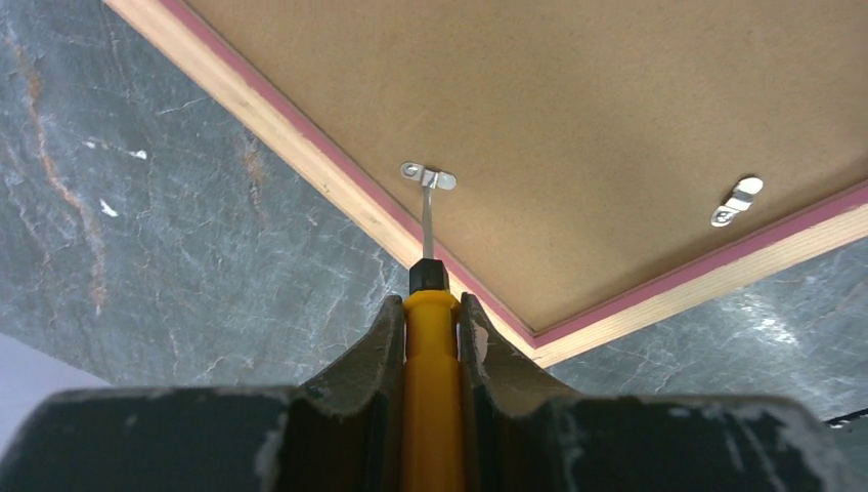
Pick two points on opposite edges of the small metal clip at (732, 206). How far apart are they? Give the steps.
Actual size ~ 2.3 cm
Opposite edges: (717, 226), (757, 178)
Apparent size = sqrt((757 - 717)**2 + (226 - 178)**2) = 62 px
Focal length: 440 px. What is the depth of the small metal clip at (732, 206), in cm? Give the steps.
Distance from the camera = focal length * actual size / apparent size = 440 * 2.3 / 62 = 16.3 cm
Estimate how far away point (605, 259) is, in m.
0.197
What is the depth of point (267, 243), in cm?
23.1
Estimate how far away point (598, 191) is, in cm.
17.8
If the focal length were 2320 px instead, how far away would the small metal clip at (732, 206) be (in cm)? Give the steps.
Distance from the camera = focal length * actual size / apparent size = 2320 * 2.3 / 62 = 86.1 cm
